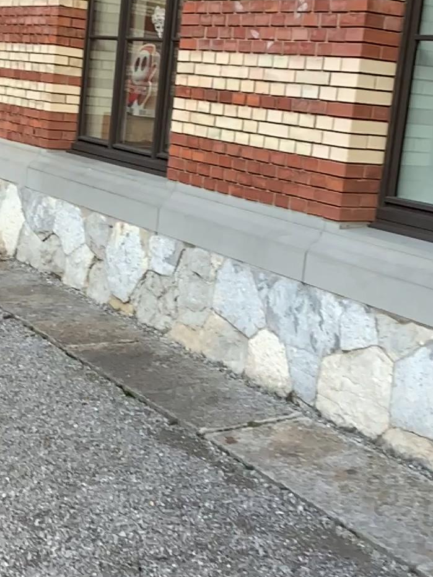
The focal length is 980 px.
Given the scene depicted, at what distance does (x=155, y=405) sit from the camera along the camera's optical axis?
4.65 meters

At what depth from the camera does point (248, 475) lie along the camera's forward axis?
3969 millimetres

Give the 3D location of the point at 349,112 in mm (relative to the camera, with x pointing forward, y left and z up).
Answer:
(4688, -638, 841)

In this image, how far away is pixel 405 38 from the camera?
15.1 feet

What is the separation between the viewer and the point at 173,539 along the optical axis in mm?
3383

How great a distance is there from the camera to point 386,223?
4618 mm

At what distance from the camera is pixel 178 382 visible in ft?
16.3

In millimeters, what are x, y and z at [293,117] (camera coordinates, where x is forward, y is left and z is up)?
(4835, -384, 846)

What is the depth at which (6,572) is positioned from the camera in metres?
3.05

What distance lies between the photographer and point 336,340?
4611 mm

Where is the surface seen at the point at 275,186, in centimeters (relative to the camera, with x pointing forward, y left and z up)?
(494, -30, 51)

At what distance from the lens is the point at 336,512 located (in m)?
3.70
